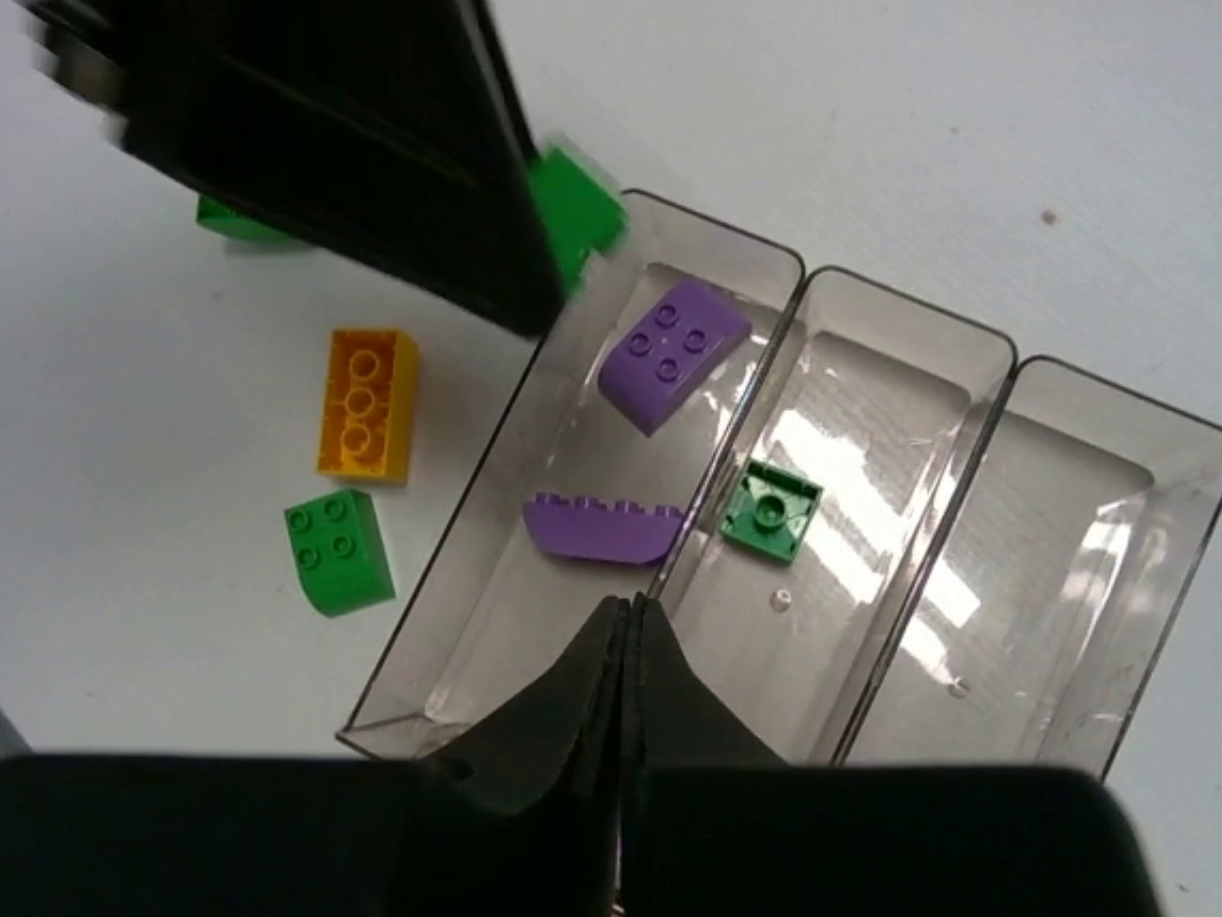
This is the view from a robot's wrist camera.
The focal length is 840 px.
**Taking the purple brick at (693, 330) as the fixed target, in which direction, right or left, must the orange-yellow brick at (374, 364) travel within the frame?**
right

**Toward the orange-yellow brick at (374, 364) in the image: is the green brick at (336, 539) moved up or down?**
up

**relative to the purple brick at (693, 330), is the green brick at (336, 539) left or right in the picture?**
left

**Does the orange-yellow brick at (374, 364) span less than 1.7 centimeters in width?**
no

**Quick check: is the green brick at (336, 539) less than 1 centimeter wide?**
no

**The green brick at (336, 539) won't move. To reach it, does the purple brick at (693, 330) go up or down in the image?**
down

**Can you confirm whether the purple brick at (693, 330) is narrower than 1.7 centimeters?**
no

